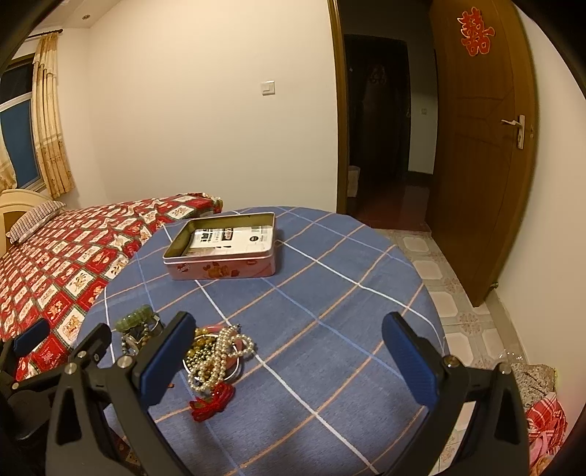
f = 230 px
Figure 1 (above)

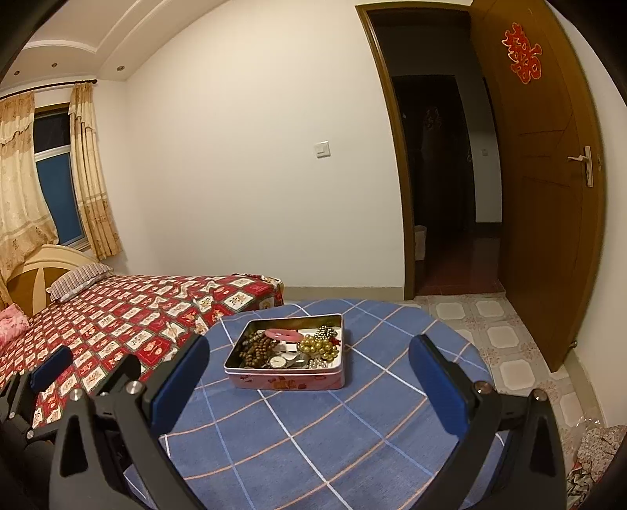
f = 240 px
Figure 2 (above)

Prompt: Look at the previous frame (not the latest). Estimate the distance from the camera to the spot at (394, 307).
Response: about 27cm

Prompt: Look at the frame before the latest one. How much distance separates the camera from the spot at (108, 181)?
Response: about 175cm

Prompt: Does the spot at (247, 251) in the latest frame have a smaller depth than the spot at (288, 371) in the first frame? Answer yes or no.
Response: no

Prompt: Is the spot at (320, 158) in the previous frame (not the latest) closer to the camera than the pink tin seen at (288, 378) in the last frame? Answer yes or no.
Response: no

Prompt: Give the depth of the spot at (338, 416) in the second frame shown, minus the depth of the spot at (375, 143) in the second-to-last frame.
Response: -231cm

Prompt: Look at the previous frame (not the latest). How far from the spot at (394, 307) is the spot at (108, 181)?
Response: about 264cm

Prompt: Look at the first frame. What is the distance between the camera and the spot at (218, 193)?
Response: about 168cm

